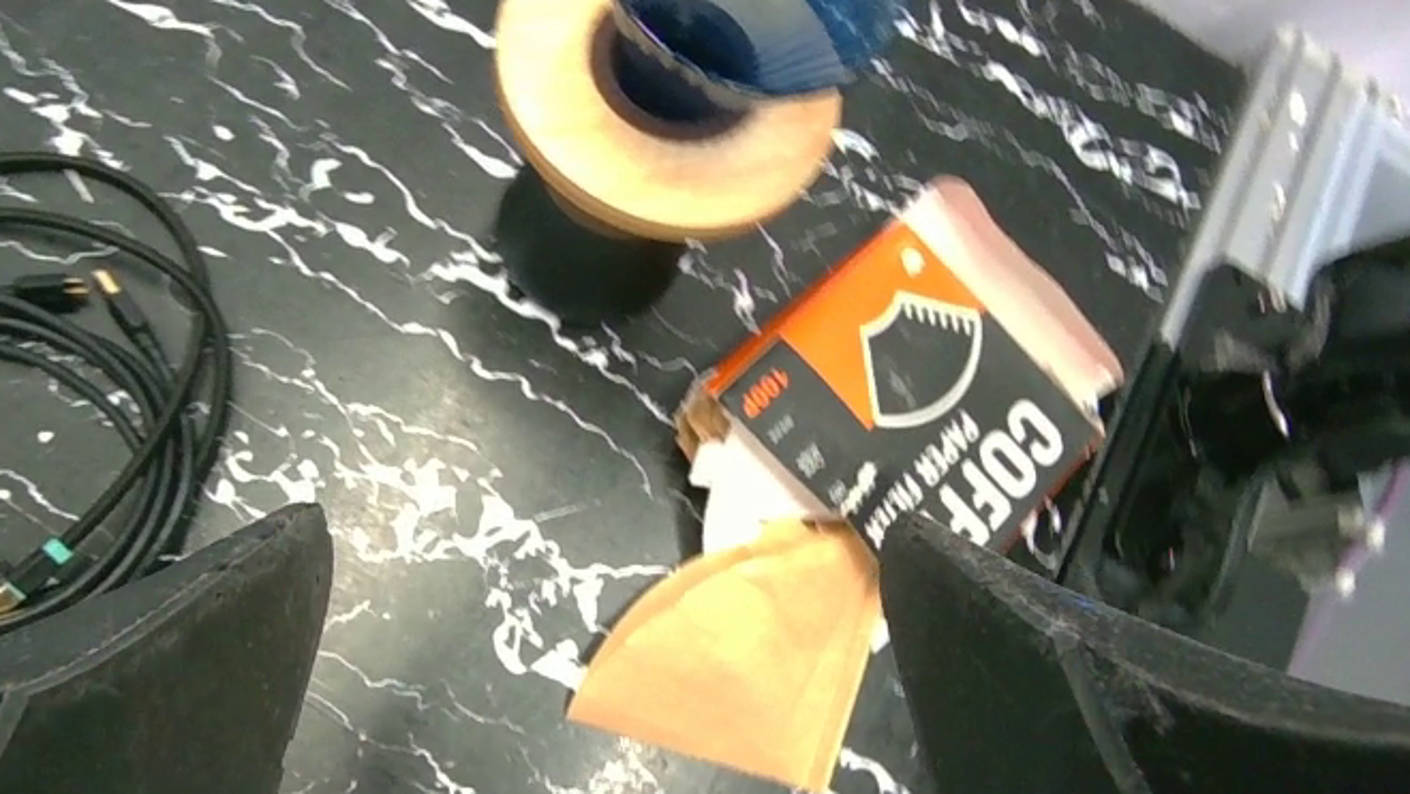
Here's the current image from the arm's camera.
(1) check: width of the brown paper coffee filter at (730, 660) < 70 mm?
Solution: No
